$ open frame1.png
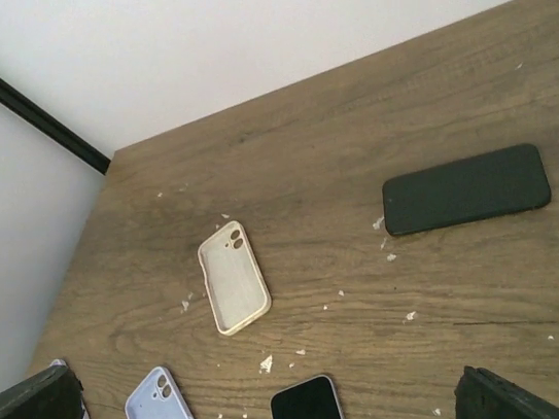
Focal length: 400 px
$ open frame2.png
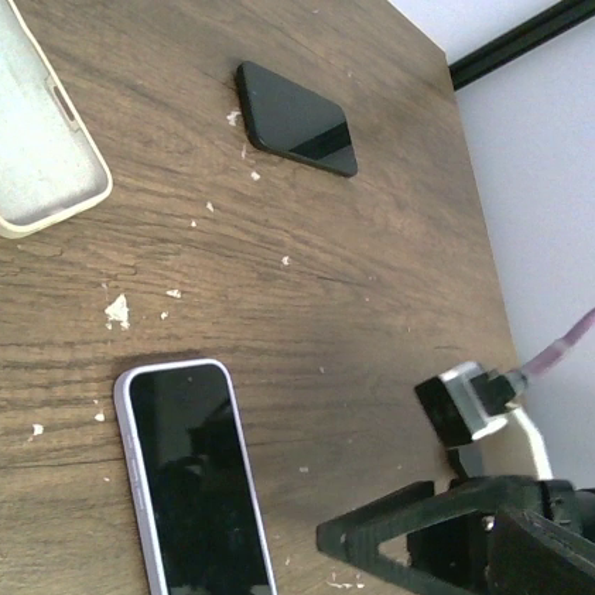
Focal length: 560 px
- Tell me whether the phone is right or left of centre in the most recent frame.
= left
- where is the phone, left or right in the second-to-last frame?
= right
